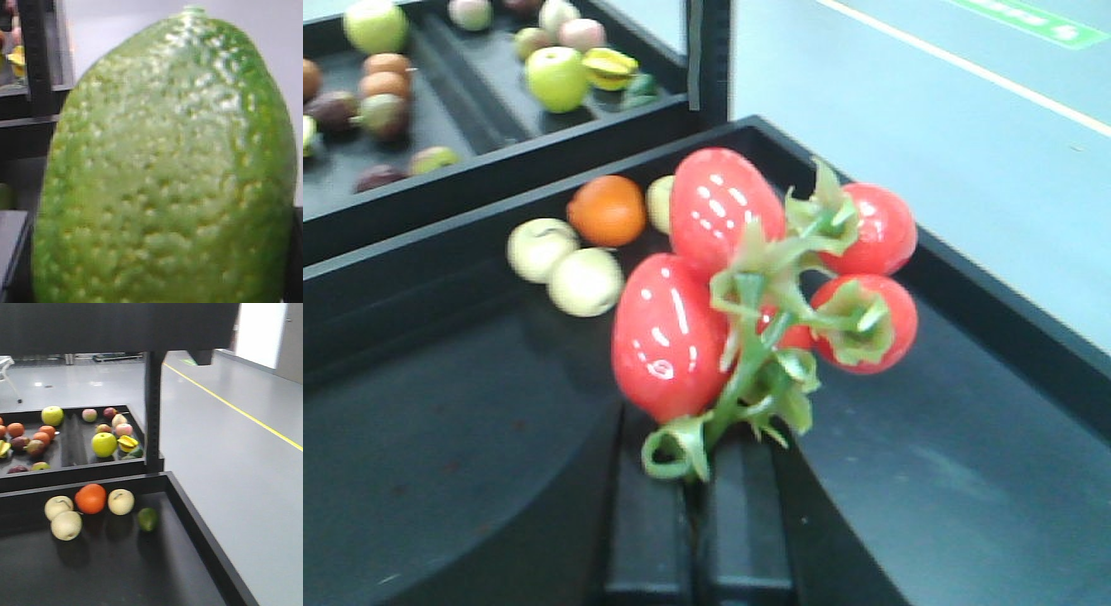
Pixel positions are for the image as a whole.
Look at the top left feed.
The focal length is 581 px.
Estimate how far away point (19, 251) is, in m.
0.102
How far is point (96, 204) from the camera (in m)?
0.102
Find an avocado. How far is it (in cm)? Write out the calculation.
Pixel: (165, 185)
Endpoints: (41, 193), (291, 216)
Size in pixels = sqrt((291 - 41)^2 + (216 - 193)^2) = 251 px
True size: about 4.7 cm
Depth = focal length * true size / size in pixels = 581 * 4.7 / 251 = 10.9 cm
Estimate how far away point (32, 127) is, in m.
1.035
